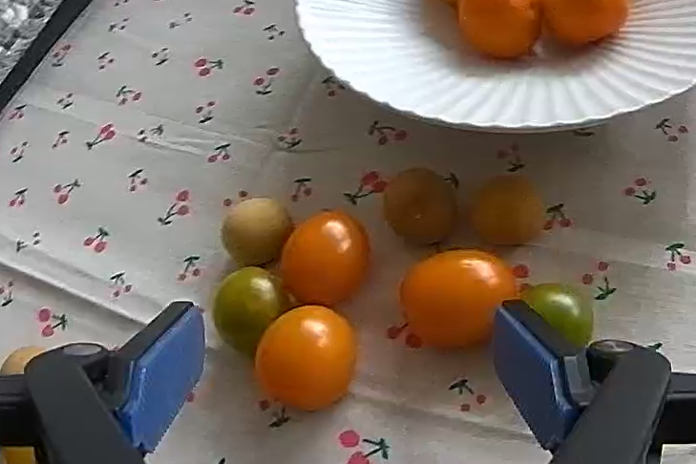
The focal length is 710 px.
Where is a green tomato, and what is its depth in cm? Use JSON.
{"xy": [248, 301], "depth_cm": 24.3}
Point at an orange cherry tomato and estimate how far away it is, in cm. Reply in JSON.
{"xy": [323, 262], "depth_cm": 24.6}
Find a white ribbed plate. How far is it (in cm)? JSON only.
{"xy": [376, 29], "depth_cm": 30.7}
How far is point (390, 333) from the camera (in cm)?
24.5
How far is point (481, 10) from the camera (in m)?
0.284
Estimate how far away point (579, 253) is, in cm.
24.4
